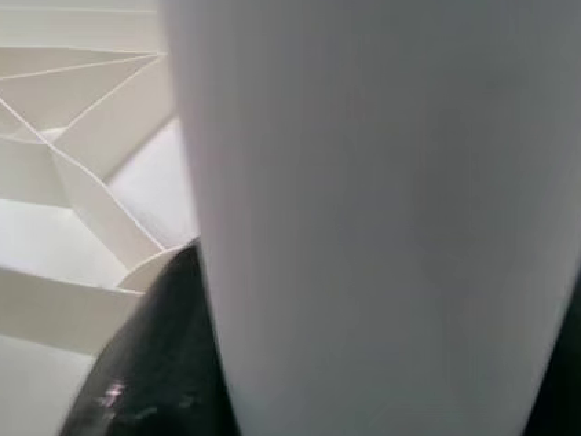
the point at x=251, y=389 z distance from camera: 5.9 centimeters.
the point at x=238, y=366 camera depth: 5.9 centimeters.
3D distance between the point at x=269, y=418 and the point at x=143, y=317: 1.7 centimeters.
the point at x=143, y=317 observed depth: 6.3 centimeters.
